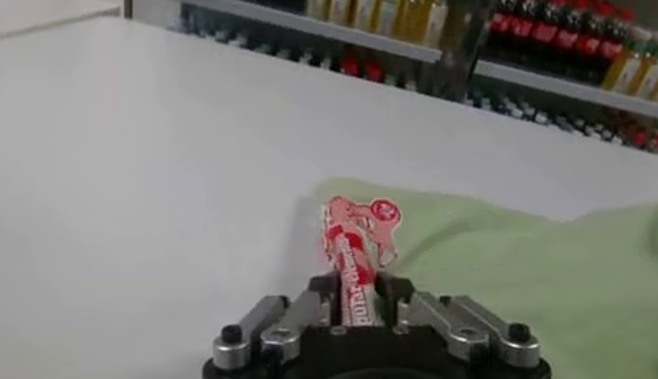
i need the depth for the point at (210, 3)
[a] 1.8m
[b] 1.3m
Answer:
[b]
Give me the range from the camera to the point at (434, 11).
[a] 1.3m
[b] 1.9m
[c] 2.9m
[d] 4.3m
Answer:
[a]
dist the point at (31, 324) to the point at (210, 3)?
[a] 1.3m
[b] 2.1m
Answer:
[a]
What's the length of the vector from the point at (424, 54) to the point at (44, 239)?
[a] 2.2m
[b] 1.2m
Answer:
[b]
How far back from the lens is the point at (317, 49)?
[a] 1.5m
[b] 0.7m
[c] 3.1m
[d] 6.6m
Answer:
[a]
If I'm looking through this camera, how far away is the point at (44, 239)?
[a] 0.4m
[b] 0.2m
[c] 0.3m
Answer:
[b]
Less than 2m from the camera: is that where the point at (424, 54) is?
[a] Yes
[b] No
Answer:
[a]
